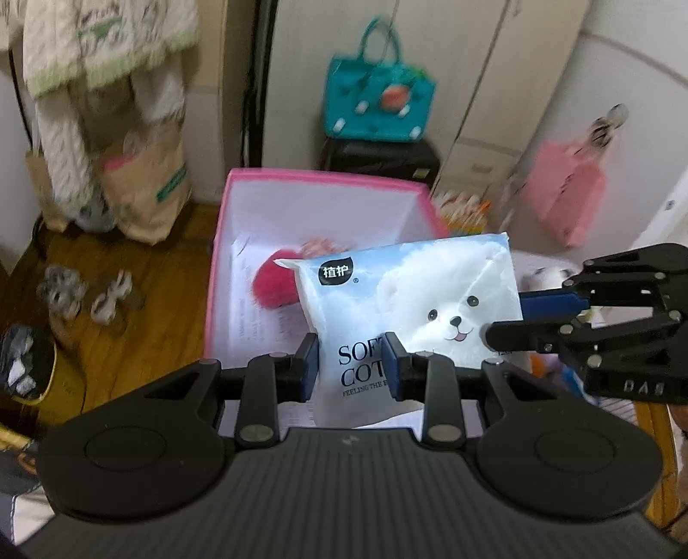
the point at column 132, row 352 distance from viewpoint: 33.8 in
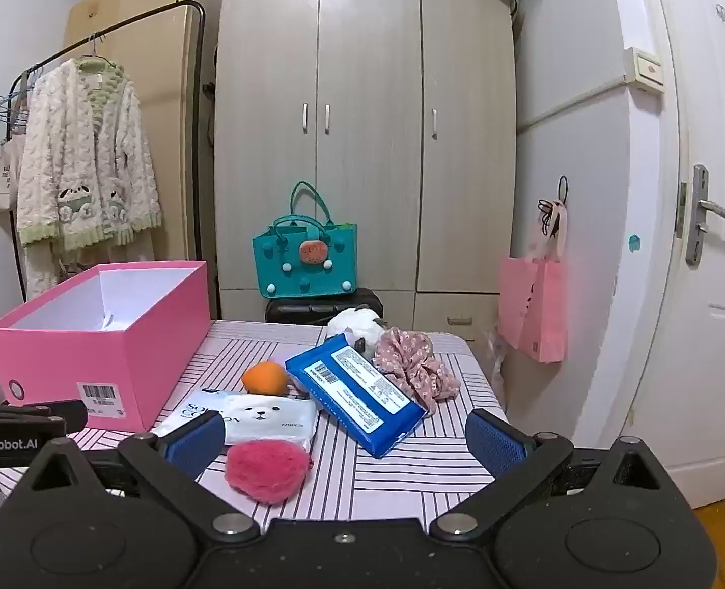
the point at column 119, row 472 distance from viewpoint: 2.7 in
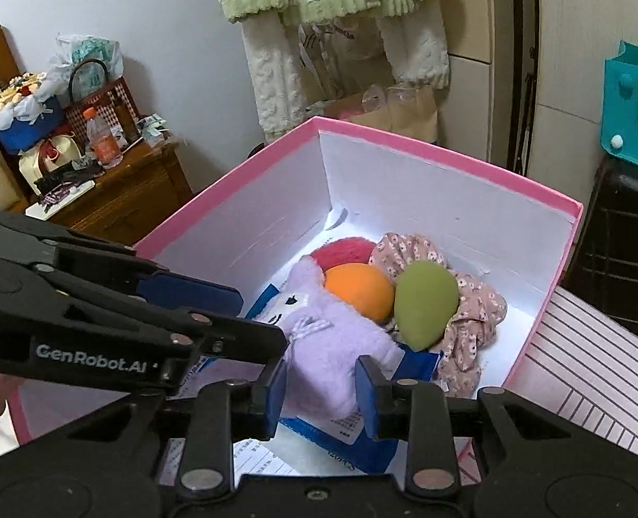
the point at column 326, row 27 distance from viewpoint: 46.3 in
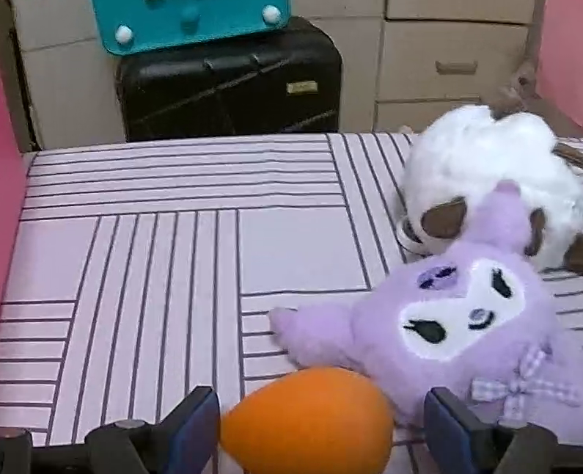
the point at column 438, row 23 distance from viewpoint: 41.3 in
